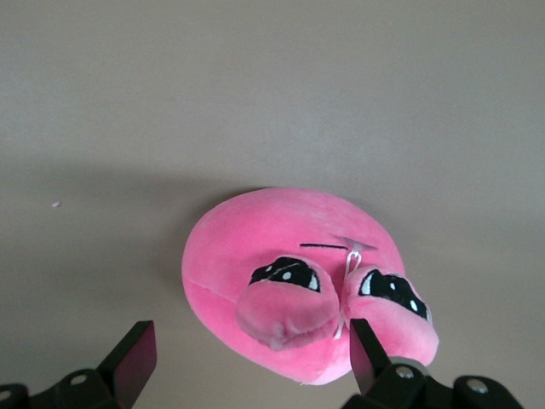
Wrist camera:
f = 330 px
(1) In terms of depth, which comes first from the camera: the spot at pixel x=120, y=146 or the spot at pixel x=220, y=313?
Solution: That would be the spot at pixel x=220, y=313.
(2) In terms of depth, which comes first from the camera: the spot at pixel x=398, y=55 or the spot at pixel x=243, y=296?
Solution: That would be the spot at pixel x=243, y=296.
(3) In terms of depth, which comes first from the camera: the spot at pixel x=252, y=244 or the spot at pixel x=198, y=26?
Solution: That would be the spot at pixel x=252, y=244.
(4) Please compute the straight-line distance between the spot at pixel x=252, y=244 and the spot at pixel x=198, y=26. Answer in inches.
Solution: They're about 8.7 inches apart.
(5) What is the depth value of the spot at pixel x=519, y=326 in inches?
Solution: That's 15.2 inches.
